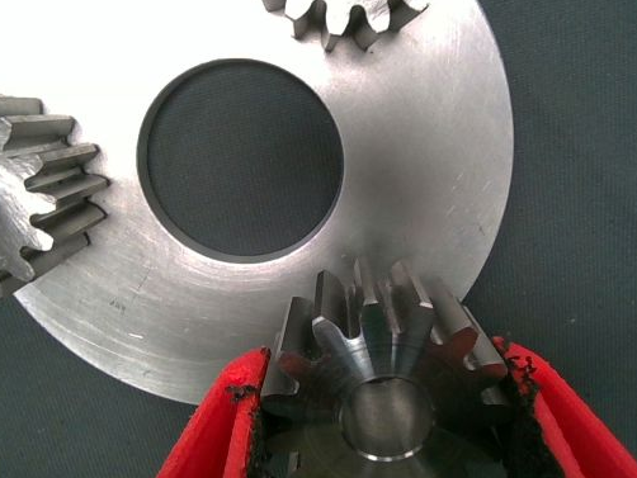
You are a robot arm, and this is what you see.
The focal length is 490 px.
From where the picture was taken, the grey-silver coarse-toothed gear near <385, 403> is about three inches away.
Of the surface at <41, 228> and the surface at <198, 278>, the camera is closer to the surface at <41, 228>.
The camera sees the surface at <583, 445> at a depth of three inches.
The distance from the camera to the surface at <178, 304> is five inches.
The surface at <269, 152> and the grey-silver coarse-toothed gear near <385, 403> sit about three inches from each other.
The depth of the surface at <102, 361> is five inches.
